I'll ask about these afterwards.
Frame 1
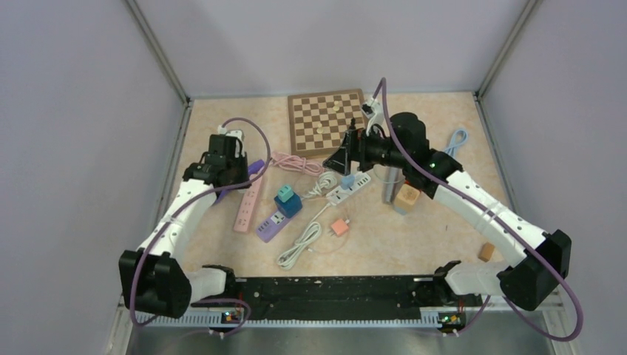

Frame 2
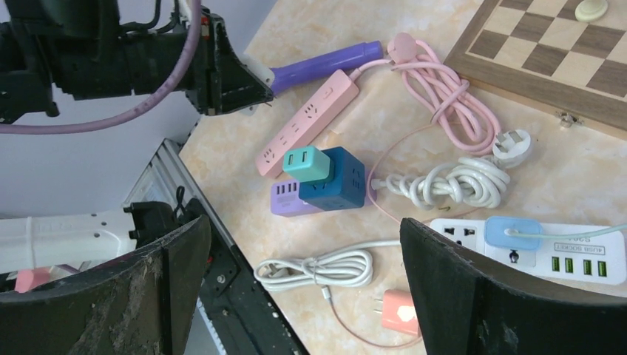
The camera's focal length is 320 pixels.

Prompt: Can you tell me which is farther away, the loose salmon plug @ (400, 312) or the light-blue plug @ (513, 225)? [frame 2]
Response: The loose salmon plug

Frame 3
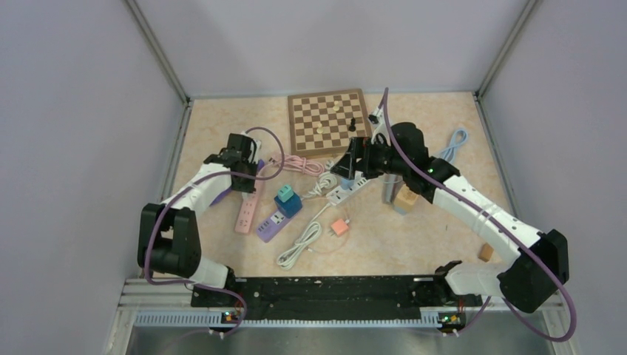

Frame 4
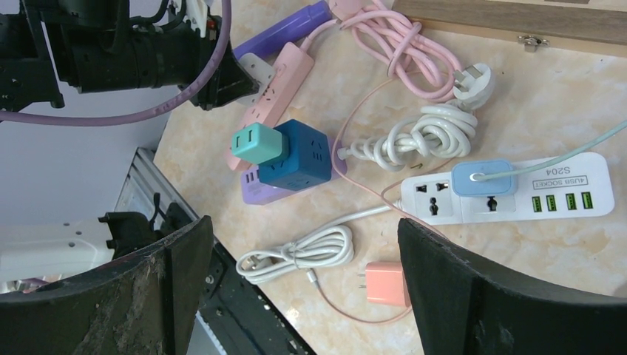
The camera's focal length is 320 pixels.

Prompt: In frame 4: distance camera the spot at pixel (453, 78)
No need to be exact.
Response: 0.31 m

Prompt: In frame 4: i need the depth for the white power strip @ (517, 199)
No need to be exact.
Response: 0.26 m

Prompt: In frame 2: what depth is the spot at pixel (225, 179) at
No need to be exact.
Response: 0.61 m

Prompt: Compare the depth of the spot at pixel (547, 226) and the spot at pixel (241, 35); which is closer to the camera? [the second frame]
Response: The spot at pixel (547, 226)

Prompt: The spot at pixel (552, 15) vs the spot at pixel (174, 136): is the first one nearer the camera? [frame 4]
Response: Yes

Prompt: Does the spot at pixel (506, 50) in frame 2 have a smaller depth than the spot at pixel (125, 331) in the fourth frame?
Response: No

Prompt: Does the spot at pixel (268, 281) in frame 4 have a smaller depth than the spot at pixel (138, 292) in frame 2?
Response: No

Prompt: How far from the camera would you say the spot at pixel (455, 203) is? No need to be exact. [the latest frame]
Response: 0.29 m

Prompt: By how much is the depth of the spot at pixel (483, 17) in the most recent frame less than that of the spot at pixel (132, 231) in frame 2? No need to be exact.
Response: 0.15 m

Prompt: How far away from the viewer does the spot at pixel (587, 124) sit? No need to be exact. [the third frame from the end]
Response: 0.31 m

